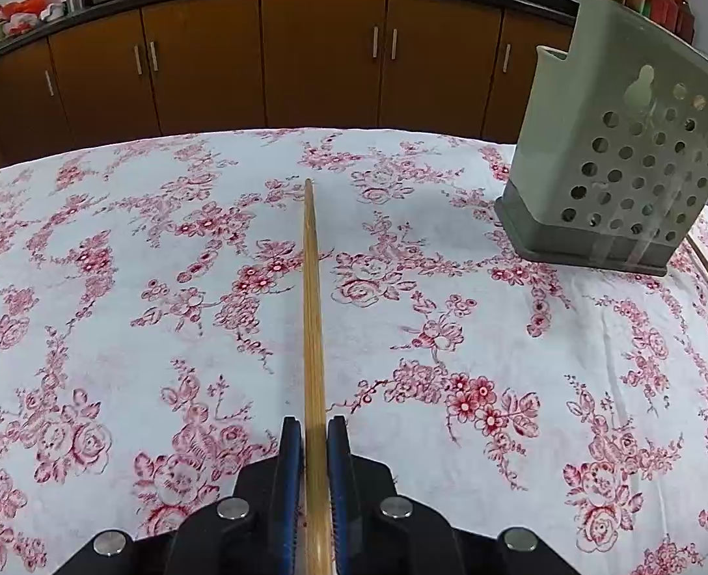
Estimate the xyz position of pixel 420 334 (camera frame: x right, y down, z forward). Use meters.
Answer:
(0.027, 0.019, 0.162)

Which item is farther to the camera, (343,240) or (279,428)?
(343,240)

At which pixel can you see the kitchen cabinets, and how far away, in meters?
(321, 63), 1.144 meters

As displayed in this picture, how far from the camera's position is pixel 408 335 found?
161 mm

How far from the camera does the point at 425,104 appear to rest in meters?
1.266

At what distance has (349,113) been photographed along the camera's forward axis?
128.0 cm

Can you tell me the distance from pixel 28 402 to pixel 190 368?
7.5 cm

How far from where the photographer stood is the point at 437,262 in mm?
195

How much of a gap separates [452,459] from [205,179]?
8.19 inches

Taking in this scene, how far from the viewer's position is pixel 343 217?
8.40 inches

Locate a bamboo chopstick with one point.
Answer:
[313, 324]

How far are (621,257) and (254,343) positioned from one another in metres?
0.214

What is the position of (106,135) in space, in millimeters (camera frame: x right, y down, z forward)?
(-884, -589, 1199)

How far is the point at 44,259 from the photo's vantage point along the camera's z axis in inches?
7.04

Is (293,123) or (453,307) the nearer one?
(453,307)

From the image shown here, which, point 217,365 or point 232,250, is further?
point 232,250

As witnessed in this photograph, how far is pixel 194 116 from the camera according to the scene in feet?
3.997

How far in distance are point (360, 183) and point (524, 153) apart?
9.9cm

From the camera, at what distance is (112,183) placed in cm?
23.1

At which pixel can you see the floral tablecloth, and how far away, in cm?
[54,331], 14.6 cm
